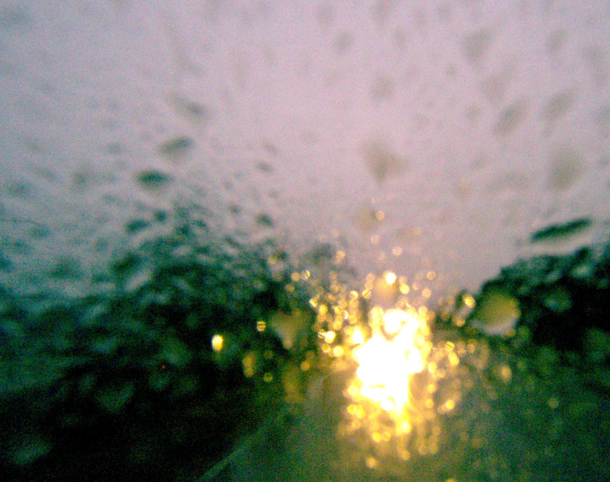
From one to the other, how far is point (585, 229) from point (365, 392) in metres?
21.6

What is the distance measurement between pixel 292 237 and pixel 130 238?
37.3ft

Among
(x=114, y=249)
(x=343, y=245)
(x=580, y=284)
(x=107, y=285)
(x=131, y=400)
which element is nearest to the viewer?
(x=131, y=400)

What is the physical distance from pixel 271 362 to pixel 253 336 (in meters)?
1.71

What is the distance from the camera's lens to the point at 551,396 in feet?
25.6

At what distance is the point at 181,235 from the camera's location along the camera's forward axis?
16568 millimetres

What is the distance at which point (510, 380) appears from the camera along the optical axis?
10.1 meters

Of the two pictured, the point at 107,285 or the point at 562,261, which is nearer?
the point at 107,285

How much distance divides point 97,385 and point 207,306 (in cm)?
942

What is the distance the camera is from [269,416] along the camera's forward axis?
24.9 feet

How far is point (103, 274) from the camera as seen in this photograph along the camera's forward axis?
15534 mm

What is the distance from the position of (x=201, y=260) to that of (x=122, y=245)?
265 centimetres

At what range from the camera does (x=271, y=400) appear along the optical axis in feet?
29.8

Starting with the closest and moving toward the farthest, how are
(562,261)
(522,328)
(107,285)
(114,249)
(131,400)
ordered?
(131,400) → (114,249) → (107,285) → (562,261) → (522,328)

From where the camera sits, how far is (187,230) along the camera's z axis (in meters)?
16.1

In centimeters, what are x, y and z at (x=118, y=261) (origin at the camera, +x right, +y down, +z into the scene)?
(-563, 78, 1403)

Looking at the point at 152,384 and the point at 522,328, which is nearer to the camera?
the point at 152,384

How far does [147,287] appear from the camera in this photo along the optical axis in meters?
15.5

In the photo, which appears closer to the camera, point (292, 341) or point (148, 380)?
point (148, 380)

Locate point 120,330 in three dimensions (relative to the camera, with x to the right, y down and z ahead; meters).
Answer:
(-20.37, 10.38, 49.48)

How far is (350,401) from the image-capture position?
329 inches

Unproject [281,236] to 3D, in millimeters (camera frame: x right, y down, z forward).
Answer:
(-1361, -181, 27882)

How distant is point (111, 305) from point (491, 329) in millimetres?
34179
